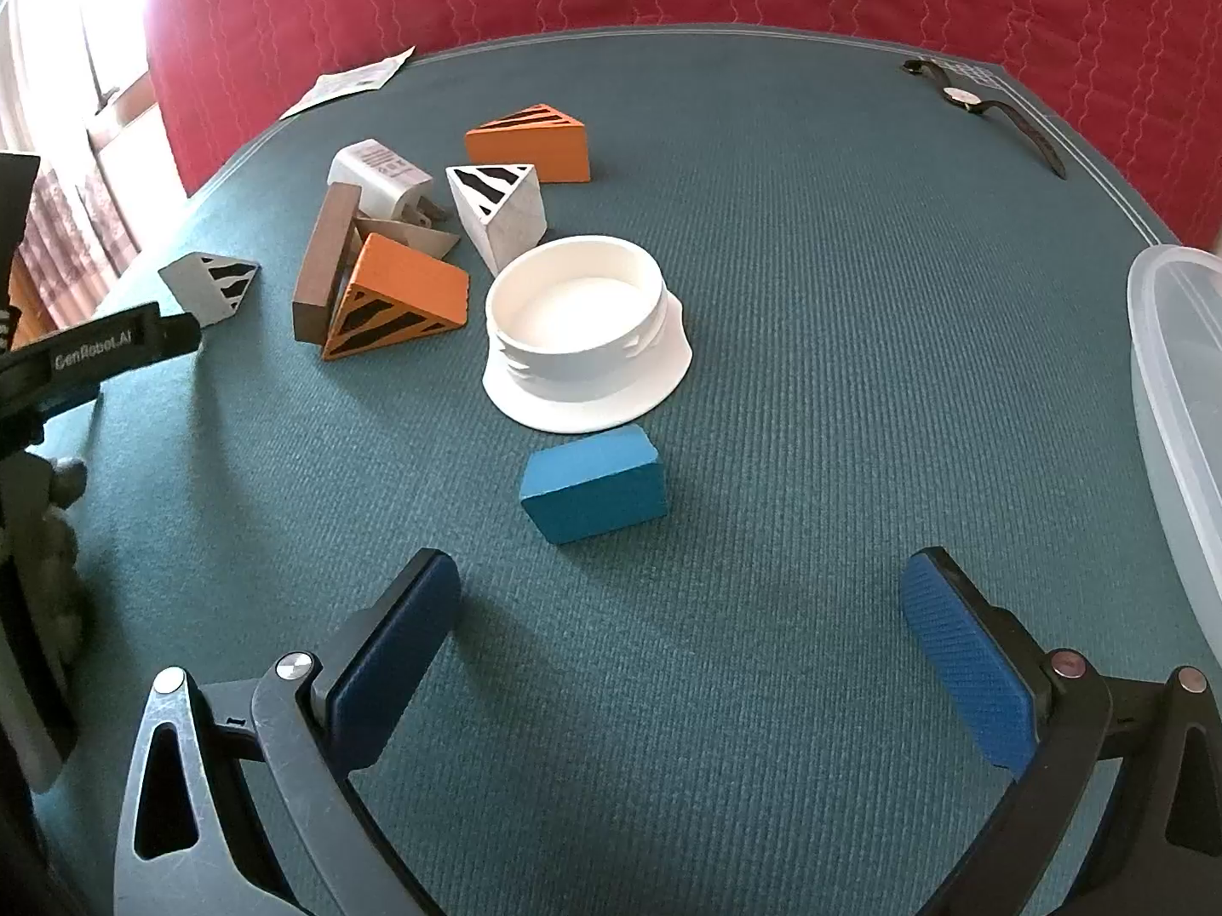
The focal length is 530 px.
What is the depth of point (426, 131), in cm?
28.7
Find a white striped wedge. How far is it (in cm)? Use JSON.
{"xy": [499, 209], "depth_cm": 16.0}
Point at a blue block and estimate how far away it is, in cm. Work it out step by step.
Position in the image: (597, 482)
Edge pixels: (522, 507), (663, 466)
Size in pixels = sqrt((663 - 522)**2 + (507 - 466)**2) = 147 px
Physical size ~ 3.2 cm
Depth = focal length * physical size / size in pixels = 530 * 3.2 / 147 = 11.5 cm
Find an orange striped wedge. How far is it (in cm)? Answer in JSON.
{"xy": [397, 307], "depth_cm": 15.4}
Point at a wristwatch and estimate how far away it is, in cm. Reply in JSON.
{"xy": [984, 107], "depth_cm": 28.1}
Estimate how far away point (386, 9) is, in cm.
40.4
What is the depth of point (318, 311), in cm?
15.0
